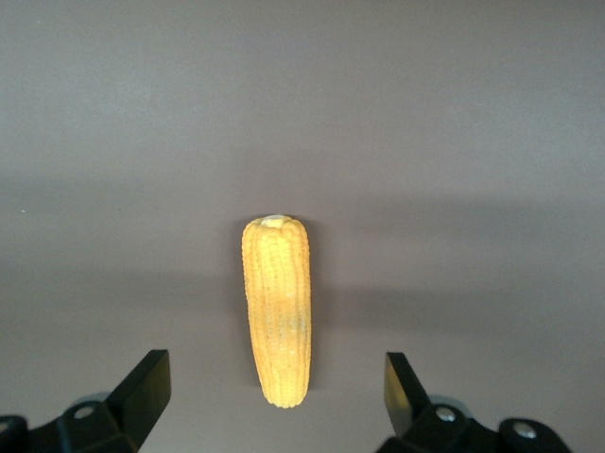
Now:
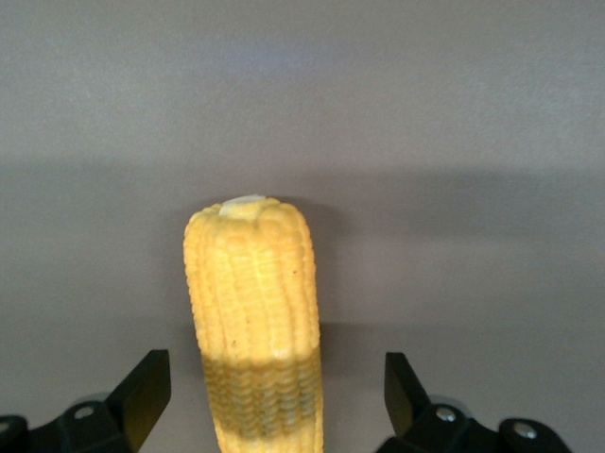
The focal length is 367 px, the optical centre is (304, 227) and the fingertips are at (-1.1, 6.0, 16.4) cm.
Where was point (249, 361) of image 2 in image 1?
[275, 298]
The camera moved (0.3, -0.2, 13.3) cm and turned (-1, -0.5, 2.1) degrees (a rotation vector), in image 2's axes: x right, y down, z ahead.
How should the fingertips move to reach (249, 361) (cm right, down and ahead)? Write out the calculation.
Match in image 1: (275, 298)
Lens distortion: small
Corrected for the turn = (275, 298) rotated by (1, 0.5, -2.1) degrees = (281, 292)
Parallax in y = 292 − 361 = -69 px
Pixels from centre = 292 − 227 = 65 px
Depth = (focal length × move down − pixels from centre × move ahead) ÷ parallax = (367 × (-0.2) − 65 × 13.3) ÷ (-69) = (-73.4 − 864.5) ÷ (-69) = -937.9 ÷ (-69) = 13.6 cm
Right of the camera = (x − centre x) × depth ÷ focal length = (249 − 304) × 13.6 ÷ 367 = -2.0 cm
Down from the camera = (y − centre y) × depth ÷ focal length = (361 − 227) × 13.6 ÷ 367 = 5.0 cm
Offset = (right, down, depth) − fingertips = (-2.0, 5.0, 13.6) − (-1.1, 6.0, 16.4) = (-0.9, -1.0, -2.8) cm
Between the fingers? maybe
